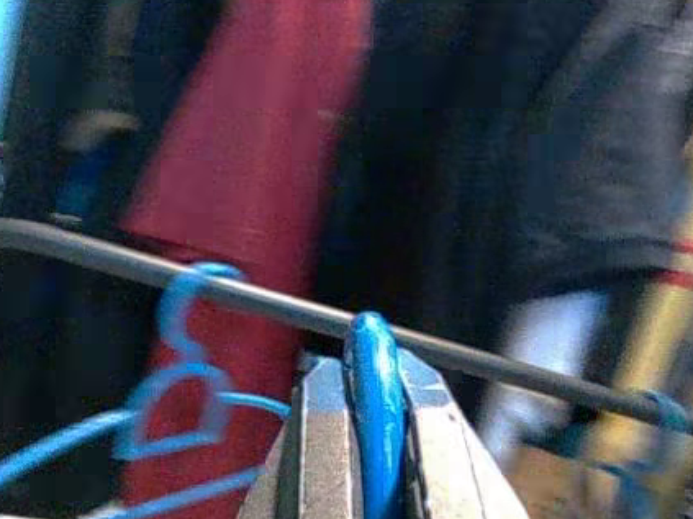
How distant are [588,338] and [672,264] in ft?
0.312

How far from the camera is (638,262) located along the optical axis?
0.529 meters

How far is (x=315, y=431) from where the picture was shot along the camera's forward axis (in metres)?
0.083

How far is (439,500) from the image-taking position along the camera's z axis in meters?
0.074

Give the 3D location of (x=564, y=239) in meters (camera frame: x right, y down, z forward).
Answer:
(0.178, -0.016, 0.552)

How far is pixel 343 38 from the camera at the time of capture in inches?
24.65

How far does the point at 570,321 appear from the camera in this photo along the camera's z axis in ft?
1.899

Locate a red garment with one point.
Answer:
(244,212)

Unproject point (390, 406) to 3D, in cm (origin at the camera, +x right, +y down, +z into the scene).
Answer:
(0.6, 1.9, 8.6)

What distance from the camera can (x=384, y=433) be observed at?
8.3 centimetres

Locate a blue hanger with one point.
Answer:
[371,392]

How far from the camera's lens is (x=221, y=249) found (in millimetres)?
552

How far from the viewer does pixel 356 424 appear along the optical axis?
0.283 ft

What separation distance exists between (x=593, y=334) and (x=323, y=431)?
1.806 ft
